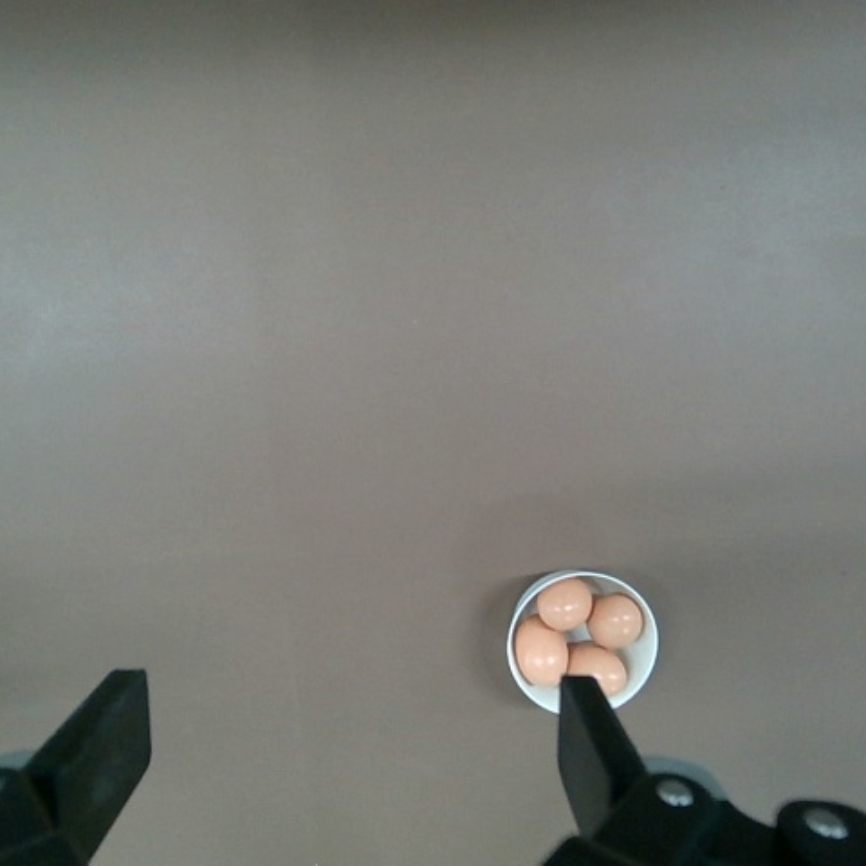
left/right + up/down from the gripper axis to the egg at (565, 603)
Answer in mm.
138 millimeters to the right and 114 millimeters down.
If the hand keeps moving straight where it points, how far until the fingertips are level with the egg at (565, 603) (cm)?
36.7 centimeters.
